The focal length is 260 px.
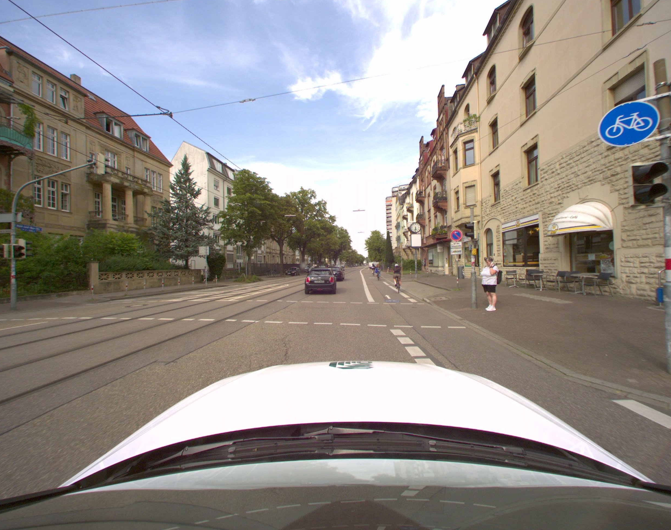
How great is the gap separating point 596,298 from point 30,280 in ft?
89.0

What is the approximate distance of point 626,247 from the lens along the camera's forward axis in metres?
8.09

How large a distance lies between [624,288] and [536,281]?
3310 millimetres

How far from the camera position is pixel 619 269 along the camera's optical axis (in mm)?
8376

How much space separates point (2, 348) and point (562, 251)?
1746 cm

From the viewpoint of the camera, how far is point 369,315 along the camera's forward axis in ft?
26.8

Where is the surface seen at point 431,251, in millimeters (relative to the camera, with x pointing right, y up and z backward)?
(13752, 1942, -37206)

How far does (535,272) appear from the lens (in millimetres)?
12166

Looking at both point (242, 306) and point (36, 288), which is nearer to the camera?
point (242, 306)

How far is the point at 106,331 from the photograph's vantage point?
6827 millimetres

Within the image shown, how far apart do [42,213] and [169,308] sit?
1863 centimetres

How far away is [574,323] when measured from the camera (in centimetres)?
577

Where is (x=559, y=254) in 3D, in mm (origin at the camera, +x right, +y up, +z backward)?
(9832, 445, -11115)

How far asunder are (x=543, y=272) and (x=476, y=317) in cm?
729

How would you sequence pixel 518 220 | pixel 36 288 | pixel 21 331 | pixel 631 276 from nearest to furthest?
pixel 21 331 → pixel 631 276 → pixel 518 220 → pixel 36 288

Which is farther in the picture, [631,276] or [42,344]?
[631,276]

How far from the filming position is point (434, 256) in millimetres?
33887

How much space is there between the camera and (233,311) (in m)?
9.11

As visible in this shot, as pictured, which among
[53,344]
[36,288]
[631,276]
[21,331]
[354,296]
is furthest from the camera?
[36,288]

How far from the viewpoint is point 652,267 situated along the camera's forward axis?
24.0ft

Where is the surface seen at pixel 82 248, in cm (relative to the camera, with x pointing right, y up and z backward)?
(-1567, 103, -1717)

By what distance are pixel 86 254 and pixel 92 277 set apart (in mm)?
1516

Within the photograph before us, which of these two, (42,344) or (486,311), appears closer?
(42,344)
